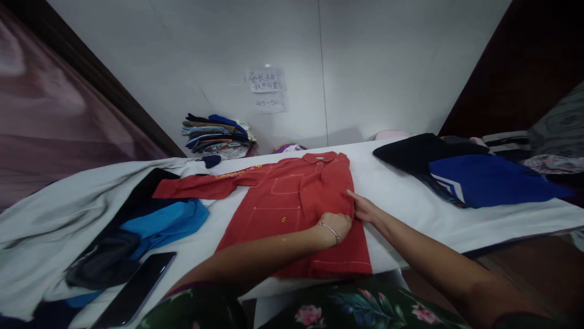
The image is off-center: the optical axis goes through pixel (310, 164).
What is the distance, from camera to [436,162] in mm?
542

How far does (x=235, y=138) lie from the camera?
1140 millimetres

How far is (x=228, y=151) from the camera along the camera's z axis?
1.160 metres

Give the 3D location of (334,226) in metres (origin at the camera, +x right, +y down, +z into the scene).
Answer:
(0.056, 0.187, 0.324)

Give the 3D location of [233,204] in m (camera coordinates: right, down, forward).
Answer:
(-0.307, 0.213, 0.569)

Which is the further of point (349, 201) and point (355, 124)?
point (355, 124)

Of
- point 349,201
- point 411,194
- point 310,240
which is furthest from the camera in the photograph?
point 411,194

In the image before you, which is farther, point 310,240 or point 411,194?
point 411,194

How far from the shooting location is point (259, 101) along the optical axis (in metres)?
1.265

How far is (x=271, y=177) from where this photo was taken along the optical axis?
689 mm

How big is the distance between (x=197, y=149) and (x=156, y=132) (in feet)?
2.595

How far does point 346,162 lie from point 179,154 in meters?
1.954

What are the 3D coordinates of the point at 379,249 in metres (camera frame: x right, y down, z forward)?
(0.185, 0.298, 0.377)

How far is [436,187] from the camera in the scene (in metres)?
0.534

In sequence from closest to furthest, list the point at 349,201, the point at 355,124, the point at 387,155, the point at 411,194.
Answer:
the point at 349,201
the point at 411,194
the point at 387,155
the point at 355,124

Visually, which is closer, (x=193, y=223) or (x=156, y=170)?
(x=193, y=223)

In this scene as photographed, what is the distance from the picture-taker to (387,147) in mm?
774

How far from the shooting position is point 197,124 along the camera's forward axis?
107.7cm

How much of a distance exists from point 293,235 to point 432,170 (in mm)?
580

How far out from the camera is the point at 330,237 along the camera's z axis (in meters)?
0.299

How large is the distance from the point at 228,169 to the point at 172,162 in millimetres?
234

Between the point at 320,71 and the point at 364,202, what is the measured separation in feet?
4.659

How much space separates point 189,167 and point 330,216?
0.696 metres
